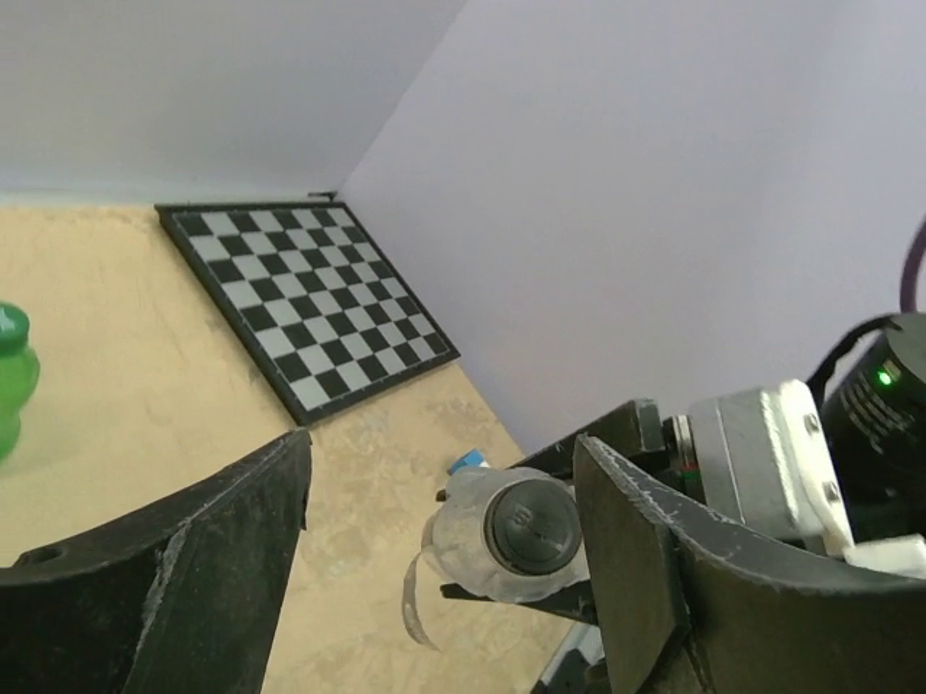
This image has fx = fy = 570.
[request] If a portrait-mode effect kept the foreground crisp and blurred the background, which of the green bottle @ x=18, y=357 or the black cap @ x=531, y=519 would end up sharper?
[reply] the black cap
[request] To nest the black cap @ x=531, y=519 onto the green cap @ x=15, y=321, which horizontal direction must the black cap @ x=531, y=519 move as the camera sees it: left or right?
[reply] left
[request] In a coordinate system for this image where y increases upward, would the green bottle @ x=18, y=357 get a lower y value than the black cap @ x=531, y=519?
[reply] no
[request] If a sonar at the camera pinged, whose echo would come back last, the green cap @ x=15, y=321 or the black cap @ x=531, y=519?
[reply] the green cap
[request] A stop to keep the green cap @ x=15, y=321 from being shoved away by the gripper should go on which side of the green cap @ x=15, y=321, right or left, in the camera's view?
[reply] left
